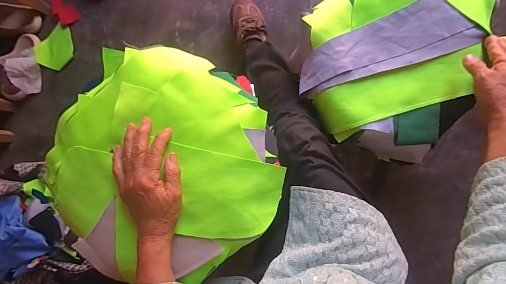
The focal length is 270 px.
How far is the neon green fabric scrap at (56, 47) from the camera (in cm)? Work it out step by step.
Endpoints: (70, 28), (36, 63)
Real span ≈ 16.2 cm
Apparent span = sqrt((70 - 36)^2 + (63 - 28)^2) = 49 px
Depth = focal length * real span / apparent span = 270 * 16.2 / 49 = 89.3 cm
